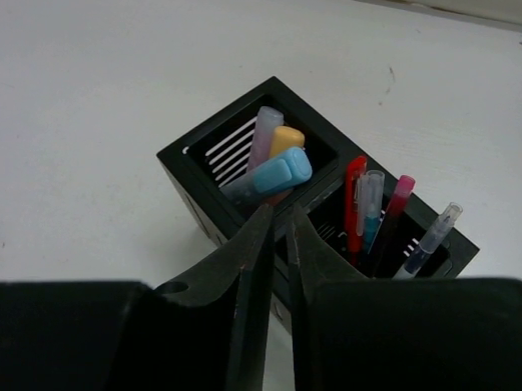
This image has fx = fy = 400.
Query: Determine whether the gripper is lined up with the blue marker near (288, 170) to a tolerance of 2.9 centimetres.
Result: no
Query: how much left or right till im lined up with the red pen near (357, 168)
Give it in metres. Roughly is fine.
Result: Maybe 0.04 metres right.
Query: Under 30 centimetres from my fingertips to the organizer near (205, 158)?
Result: yes
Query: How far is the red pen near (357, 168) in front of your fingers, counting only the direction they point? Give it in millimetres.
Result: 74 millimetres or so.
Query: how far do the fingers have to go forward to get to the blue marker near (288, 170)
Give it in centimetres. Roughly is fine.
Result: Estimated 7 centimetres.
